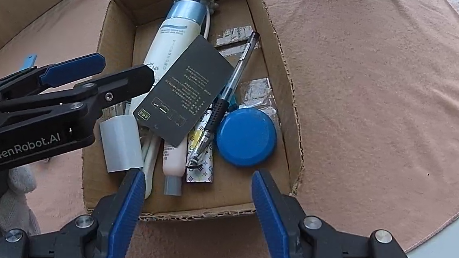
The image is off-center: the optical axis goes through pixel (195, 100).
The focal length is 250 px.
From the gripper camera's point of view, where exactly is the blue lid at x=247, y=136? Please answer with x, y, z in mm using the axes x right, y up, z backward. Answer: (40, -22, -199)
